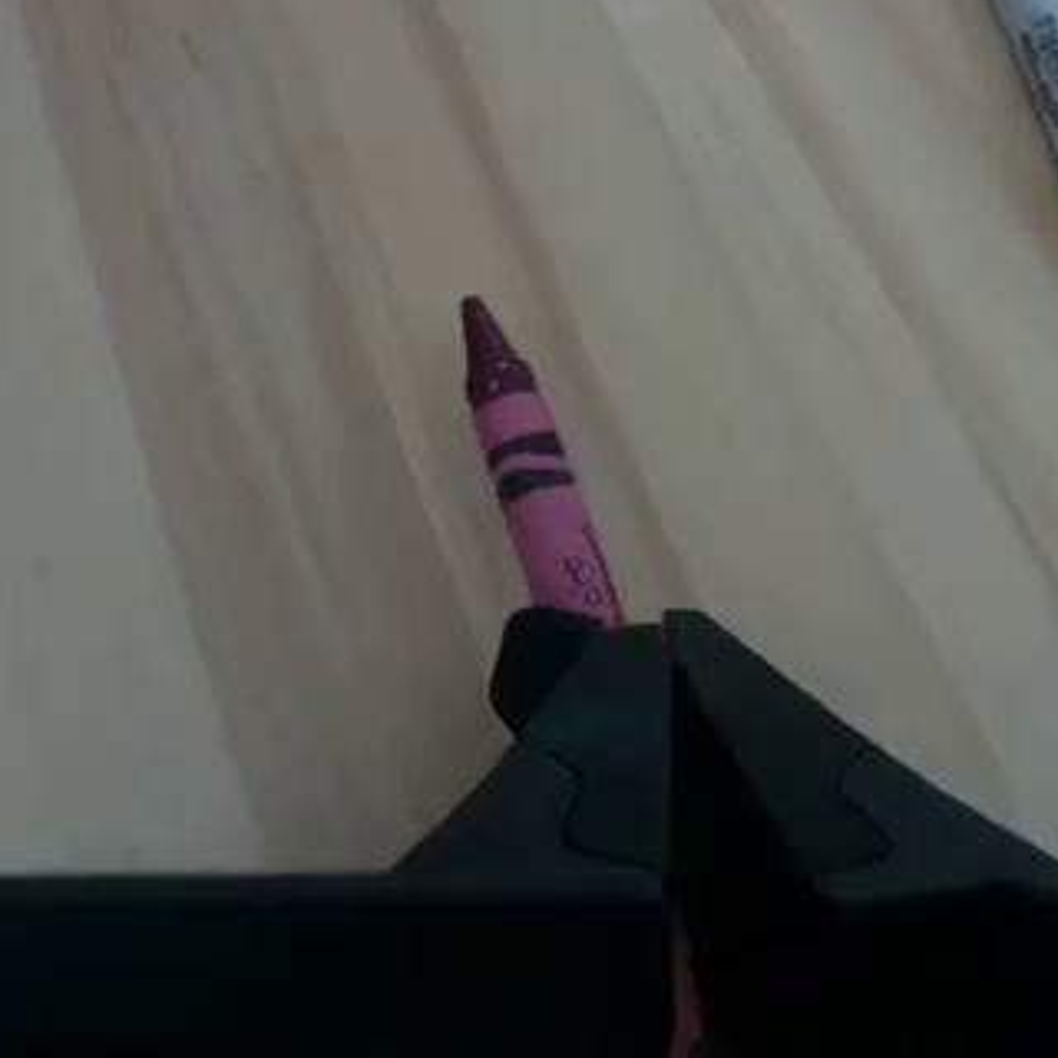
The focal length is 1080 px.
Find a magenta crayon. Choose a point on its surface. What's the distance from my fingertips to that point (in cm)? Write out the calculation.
Where the fingertips would meet: pixel (672, 654), depth ~ 10.9 cm
Magenta crayon: pixel (514, 424), depth ~ 10.8 cm
Forward = object depth - fingertip depth = 10.8 - 10.9 = -0.1 cm
Right of the fingertips ~ -1.6 cm
Down from the fingertips ~ -2.3 cm
Distance = sqrt(forward**2 + right**2 + down**2) = sqrt((-0.1)**2 + (-1.6)**2 + (-2.3)**2) = 2.8 cm
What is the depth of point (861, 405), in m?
0.114
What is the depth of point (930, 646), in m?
0.106
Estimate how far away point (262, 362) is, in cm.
11.5
